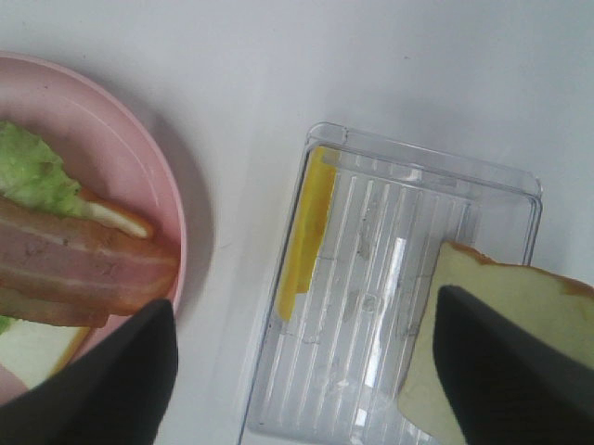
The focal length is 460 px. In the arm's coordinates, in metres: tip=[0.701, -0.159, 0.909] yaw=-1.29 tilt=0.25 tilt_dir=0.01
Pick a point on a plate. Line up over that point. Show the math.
Plate: pixel (108, 152)
Going straight down, the gripper lands at: (272, 220)
Error right in the picture ≈ -0.095 m
Error up in the picture ≈ 0.040 m
Picture right, in the arm's axes = (cos(yaw), sin(yaw)) = (cos(-1.29), sin(-1.29)) = (0.277, -0.961)
Picture up, in the arm's axes = (-sin(yaw), cos(yaw)) = (0.961, 0.277)
Move = error right × picture right + error up × picture up = -0.095 × (0.277, -0.961) + 0.040 × (0.961, 0.277) = (0.012, 0.102) m
Goal = tip + move = (0.701, -0.159) + (0.012, 0.102) = (0.713, -0.057) m
Distance to move = √(0.012² + 0.102²) = 0.103 m
Already lined up (within 0.02 m)? 0.103 ≥ 0.02, so no
